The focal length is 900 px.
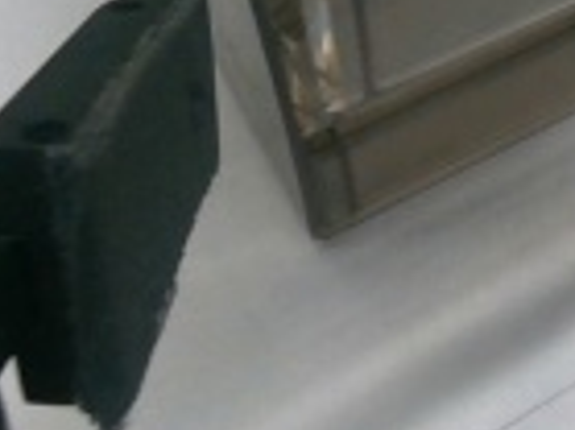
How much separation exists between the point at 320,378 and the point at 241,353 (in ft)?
0.05

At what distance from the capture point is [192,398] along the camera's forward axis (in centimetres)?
17.9

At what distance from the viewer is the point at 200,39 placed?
0.10 meters

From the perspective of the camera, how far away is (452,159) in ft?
0.60

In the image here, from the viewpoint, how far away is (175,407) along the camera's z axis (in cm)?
17.8

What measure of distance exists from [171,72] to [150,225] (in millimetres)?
16

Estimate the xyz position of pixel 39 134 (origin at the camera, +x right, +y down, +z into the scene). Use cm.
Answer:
(-2.1, -0.7, 8.1)

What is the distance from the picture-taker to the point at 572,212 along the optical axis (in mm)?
184

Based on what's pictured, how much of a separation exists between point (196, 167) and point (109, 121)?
0.02 meters

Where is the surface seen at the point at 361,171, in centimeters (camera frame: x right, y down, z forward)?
(1.5, -0.8, 17.2)

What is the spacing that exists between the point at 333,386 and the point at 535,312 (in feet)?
0.14

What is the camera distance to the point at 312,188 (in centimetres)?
16.9

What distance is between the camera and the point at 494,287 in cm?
18.0

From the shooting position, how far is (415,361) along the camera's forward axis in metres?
0.18

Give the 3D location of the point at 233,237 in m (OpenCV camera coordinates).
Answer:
(-0.010, 0.004, 0.192)

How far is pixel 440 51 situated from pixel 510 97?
62mm

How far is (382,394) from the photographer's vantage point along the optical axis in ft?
0.57

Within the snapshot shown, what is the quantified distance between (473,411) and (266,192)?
2.47 inches
